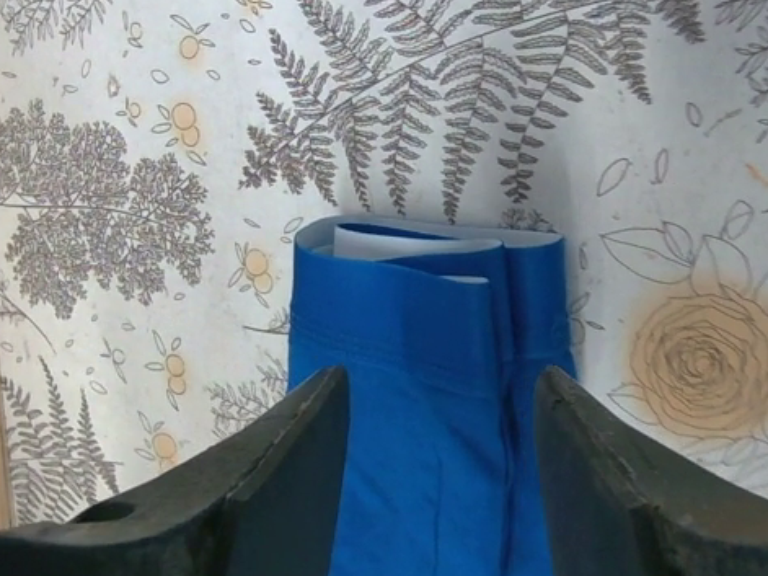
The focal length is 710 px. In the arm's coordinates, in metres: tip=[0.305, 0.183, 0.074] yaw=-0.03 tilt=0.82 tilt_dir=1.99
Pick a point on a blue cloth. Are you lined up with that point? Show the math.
Blue cloth: pixel (428, 302)
Going straight down, the gripper lands at: (513, 337)
Offset right in the image ≈ -0.021 m
Offset up in the image ≈ 0.010 m
Image right, in the arm's axes = (cos(yaw), sin(yaw)) = (cos(-0.03), sin(-0.03)) = (1.000, -0.030)
Image up, in the arm's axes = (-sin(yaw), cos(yaw)) = (0.030, 1.000)
Move = offset right · image right + offset up · image up = -0.021 · (1.000, -0.030) + 0.010 · (0.030, 1.000) = (-0.021, 0.011) m
New position = tip + move = (0.305, 0.183) + (-0.021, 0.011) = (0.284, 0.194) m
Distance to move = √((-0.021)² + 0.011²) = 0.024 m
Lined up (within 0.02 m)? 0.024 ≥ 0.02, so no
